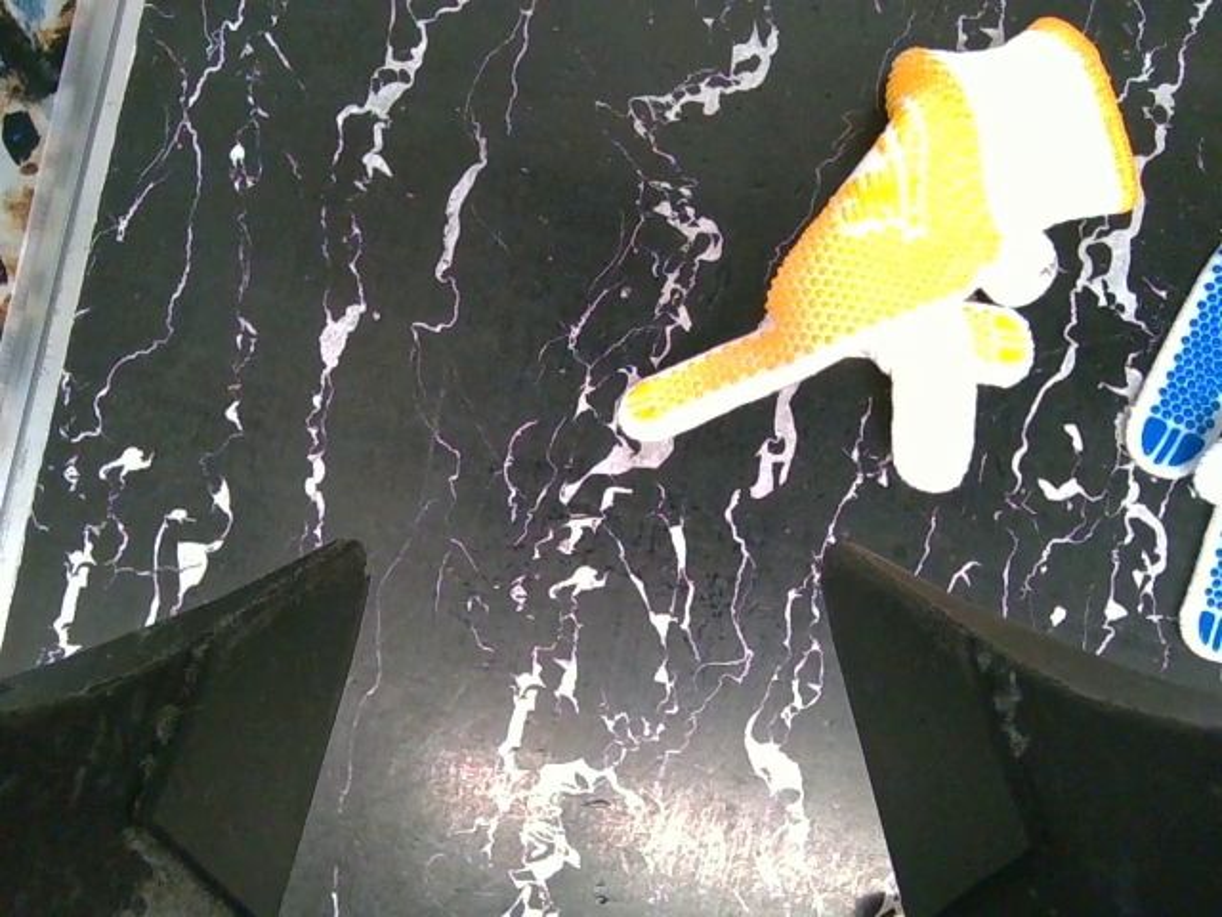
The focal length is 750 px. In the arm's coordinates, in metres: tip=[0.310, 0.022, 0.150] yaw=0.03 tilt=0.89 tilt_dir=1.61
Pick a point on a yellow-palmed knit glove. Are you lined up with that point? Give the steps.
Yellow-palmed knit glove: at (1003, 144)
Where the gripper would land if it went straight down: (604, 522)
Offset right in the picture ≈ 0.139 m
Offset up in the picture ≈ 0.133 m
Picture right, in the arm's axes = (cos(yaw), sin(yaw)) = (cos(0.03), sin(0.03)) = (1.000, 0.030)
Picture up, in the arm's axes = (-sin(yaw), cos(yaw)) = (-0.030, 1.000)
Move = offset right × picture right + offset up × picture up = 0.139 × (1.000, 0.030) + 0.133 × (-0.030, 1.000) = (0.135, 0.137) m
Target = tip + move = (0.310, 0.022) + (0.135, 0.137) = (0.445, 0.159) m
Length of the move = √(0.135² + 0.137²) = 0.192 m
Lined up (within 0.02 m)? 0.192 ≥ 0.02, so no
